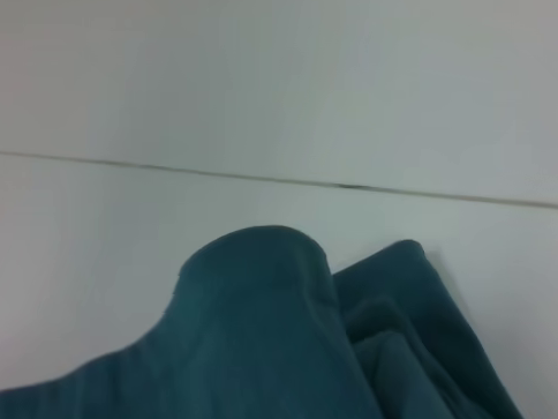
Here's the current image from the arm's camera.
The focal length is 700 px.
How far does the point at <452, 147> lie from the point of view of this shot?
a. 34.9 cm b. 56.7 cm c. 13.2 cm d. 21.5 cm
a
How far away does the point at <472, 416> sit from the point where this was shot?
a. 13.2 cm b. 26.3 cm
b
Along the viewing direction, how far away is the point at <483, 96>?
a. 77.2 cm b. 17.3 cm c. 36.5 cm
c
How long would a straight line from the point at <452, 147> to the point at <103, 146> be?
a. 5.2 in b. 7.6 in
b
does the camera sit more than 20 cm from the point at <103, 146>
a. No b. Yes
b
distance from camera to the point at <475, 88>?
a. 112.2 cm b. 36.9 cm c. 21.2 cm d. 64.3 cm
b
